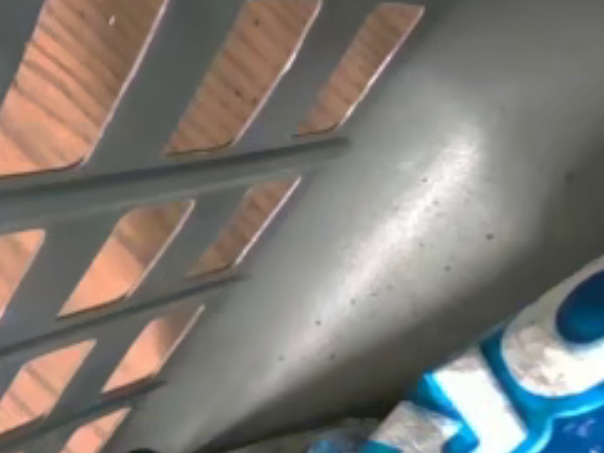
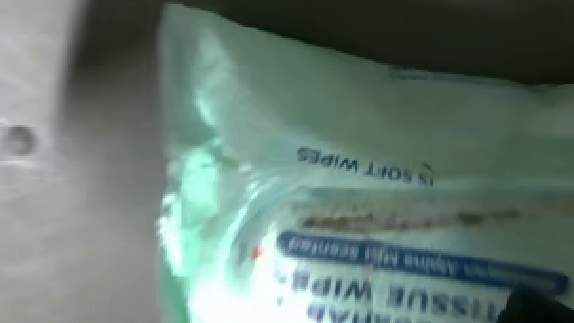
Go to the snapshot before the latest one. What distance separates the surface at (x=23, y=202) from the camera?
106 mm
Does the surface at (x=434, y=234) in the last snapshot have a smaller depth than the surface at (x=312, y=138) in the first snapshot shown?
Yep
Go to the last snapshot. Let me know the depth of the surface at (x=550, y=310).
91 mm
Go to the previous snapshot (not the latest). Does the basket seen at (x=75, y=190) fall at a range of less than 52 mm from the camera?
Nope
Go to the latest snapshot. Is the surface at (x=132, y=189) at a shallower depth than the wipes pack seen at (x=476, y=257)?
Nope
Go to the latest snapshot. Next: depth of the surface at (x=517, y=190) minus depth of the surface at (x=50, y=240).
-25 mm
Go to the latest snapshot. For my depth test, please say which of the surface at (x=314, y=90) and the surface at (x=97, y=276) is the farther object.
The surface at (x=97, y=276)
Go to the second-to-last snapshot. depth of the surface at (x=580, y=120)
128 mm
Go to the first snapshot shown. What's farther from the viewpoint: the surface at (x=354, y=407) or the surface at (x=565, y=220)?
The surface at (x=354, y=407)
